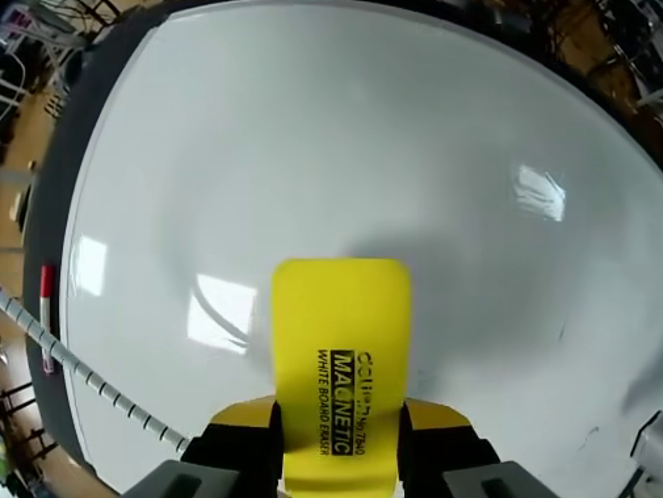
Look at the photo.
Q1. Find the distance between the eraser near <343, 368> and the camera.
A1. Approx. 8.3 centimeters

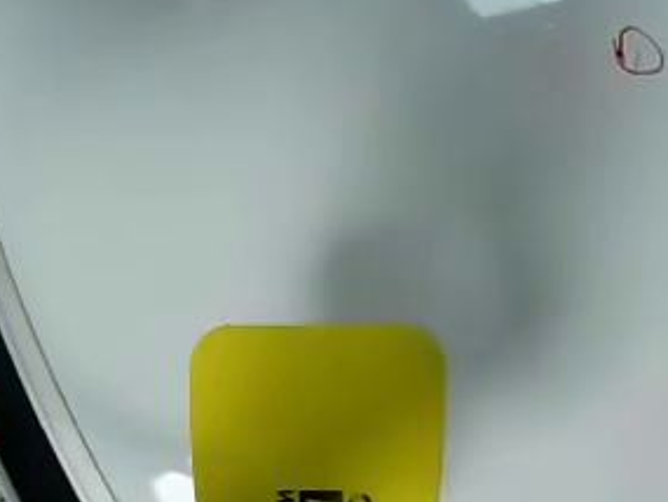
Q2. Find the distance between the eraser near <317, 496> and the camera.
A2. Approx. 7.9 centimeters

